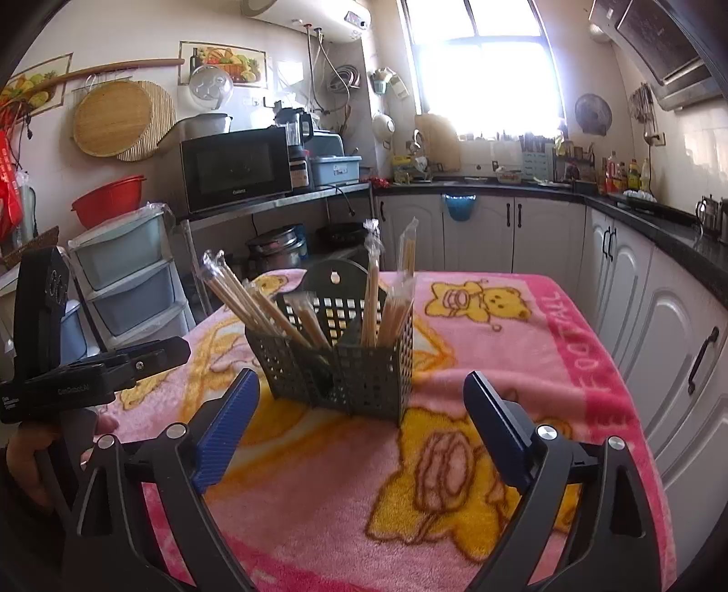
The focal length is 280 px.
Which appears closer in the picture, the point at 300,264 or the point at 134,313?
the point at 134,313

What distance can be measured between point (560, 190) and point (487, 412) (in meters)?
1.531

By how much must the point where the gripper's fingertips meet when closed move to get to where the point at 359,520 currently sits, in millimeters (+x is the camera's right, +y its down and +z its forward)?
(-3, 151, 54)

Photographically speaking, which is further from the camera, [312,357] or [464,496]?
[312,357]

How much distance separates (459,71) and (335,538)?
2.494 metres

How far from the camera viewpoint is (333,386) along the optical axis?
0.309 meters

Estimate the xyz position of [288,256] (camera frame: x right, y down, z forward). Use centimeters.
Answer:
(-31.0, -18.1, 114.6)

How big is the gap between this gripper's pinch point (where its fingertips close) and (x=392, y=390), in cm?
14.9

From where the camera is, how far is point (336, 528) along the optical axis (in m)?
0.176

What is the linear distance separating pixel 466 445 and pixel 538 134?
2.053m

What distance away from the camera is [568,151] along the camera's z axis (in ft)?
4.051

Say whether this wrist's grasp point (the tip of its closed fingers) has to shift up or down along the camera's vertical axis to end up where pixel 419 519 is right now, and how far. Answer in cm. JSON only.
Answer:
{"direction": "down", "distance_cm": 14.8}

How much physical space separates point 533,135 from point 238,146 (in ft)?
5.963

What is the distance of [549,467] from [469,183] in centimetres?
165.5

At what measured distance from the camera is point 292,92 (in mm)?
1380

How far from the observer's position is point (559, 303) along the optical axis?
456mm

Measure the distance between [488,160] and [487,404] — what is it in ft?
6.742

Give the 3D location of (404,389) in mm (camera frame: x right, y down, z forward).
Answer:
(45, 95, 284)

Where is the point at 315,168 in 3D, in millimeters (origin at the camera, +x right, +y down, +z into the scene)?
(-229, -652, 1271)

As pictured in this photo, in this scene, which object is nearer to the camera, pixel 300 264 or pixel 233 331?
pixel 233 331

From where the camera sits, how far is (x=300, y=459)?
249 mm

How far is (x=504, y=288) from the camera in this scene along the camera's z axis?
550 mm

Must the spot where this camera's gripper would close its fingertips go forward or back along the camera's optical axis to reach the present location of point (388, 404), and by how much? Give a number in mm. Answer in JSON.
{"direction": "forward", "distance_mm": 147}

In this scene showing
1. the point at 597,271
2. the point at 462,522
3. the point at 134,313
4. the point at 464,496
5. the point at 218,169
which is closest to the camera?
the point at 462,522

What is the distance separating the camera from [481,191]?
1.301m

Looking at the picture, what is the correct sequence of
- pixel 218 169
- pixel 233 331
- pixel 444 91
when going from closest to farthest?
pixel 233 331
pixel 218 169
pixel 444 91

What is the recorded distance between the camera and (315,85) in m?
1.493
